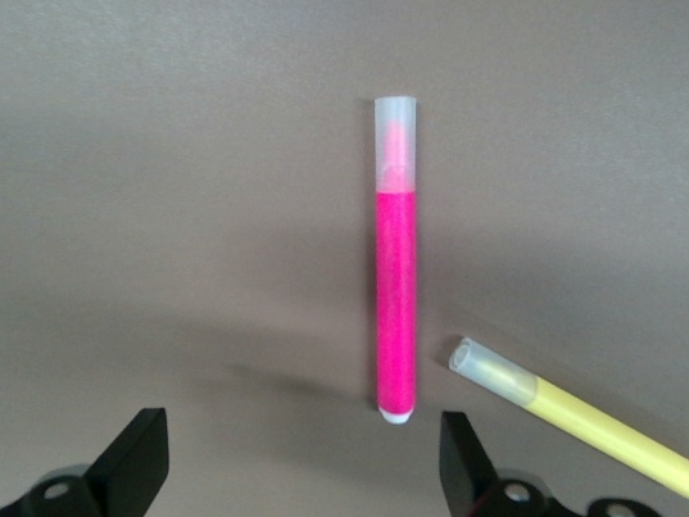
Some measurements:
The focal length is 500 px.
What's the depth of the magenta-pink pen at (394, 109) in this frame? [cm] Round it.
Maybe 18 centimeters.
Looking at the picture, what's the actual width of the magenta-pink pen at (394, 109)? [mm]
I'd say 16 millimeters.
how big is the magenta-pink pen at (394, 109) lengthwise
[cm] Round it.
Maybe 13 centimeters.
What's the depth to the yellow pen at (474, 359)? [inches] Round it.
Close to 8 inches.
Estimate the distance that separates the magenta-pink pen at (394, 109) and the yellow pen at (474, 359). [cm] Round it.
I'd say 11 centimeters.
